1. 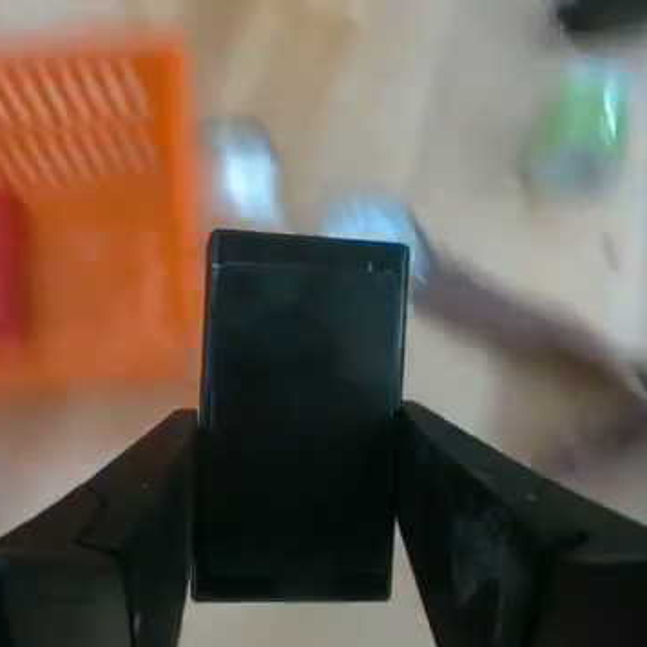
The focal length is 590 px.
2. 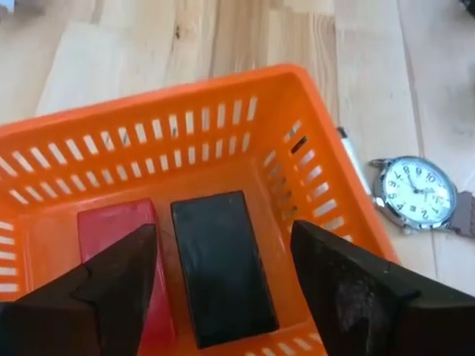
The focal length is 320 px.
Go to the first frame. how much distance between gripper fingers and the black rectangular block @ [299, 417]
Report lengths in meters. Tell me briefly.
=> I estimate 0.015 m.
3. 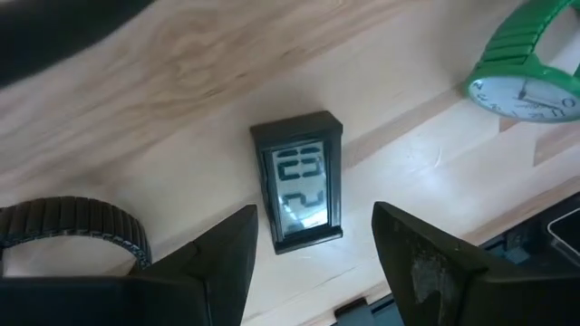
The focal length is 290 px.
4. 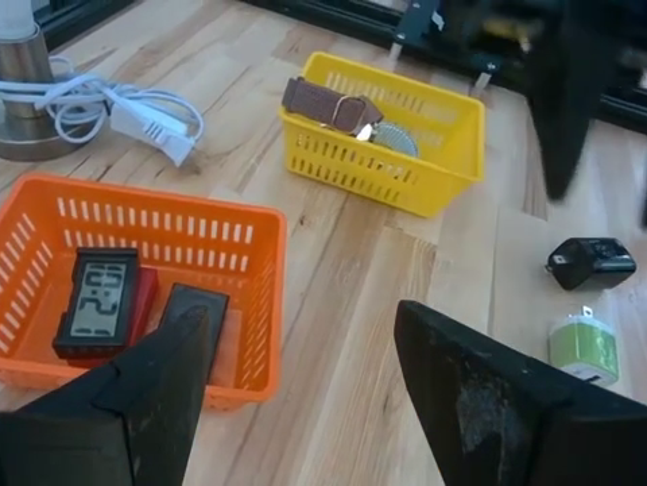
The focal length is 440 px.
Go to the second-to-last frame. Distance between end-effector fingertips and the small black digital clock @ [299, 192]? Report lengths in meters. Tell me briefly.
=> It measures 0.024 m.
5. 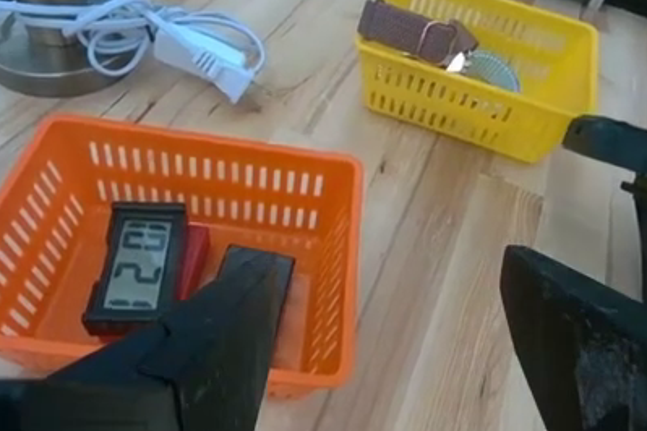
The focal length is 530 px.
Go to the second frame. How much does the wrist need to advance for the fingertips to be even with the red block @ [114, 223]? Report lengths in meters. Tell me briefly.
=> The red block @ [114, 223] is 0.031 m ahead.
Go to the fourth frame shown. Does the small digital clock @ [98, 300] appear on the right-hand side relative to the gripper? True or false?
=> false
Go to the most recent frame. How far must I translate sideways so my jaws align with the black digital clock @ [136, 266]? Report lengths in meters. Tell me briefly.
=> For the black digital clock @ [136, 266]: 0.105 m left.
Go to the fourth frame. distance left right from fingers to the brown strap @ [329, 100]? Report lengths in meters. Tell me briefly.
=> 0.033 m right, roughly.
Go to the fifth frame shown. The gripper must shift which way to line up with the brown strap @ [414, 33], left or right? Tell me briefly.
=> Right, as far as I can tell.
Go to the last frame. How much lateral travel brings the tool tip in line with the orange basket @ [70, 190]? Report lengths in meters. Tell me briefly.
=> Roughly 0.151 m left.
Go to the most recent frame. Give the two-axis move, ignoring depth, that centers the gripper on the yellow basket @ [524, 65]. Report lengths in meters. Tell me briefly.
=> I'd say 0.125 m right and 0.001 m up.
